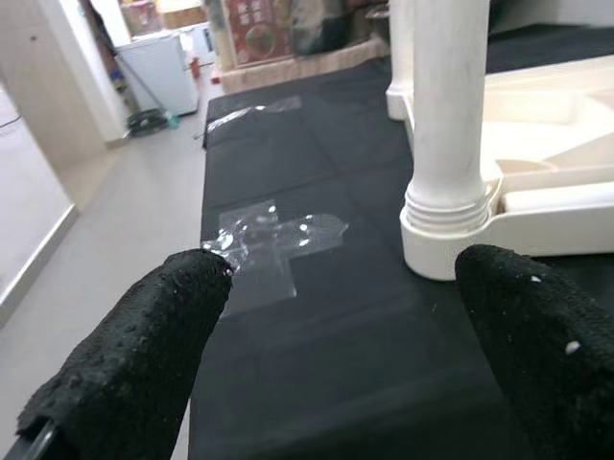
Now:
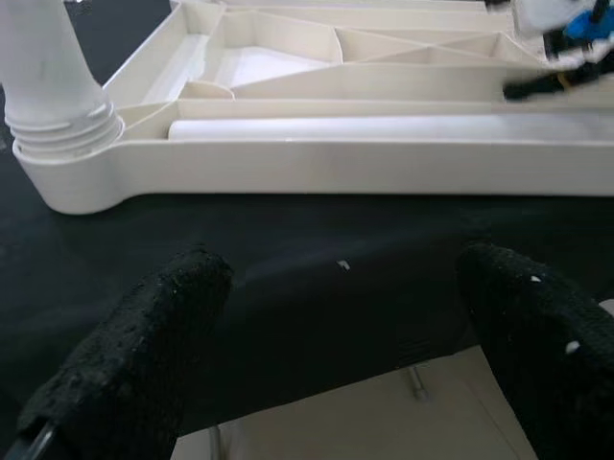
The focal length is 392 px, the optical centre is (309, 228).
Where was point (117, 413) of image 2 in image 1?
on the gripper
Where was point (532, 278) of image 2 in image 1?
on the gripper
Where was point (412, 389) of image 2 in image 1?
out of view
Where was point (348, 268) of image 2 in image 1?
out of view
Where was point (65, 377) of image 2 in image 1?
on the gripper
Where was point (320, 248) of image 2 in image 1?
out of view
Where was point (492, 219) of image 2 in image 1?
out of view
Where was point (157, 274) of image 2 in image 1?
on the gripper
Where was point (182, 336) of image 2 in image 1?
on the gripper
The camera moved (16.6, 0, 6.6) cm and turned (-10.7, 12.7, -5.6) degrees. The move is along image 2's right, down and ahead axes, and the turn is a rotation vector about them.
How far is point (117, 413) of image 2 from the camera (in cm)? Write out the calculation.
Same point in image 1: it moves with the camera, so can't triangulate
Depth by eye ≈ 5.7 cm
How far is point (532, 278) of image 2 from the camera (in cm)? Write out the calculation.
Same point in image 1: it moves with the camera, so can't triangulate
Depth by eye ≈ 7.4 cm
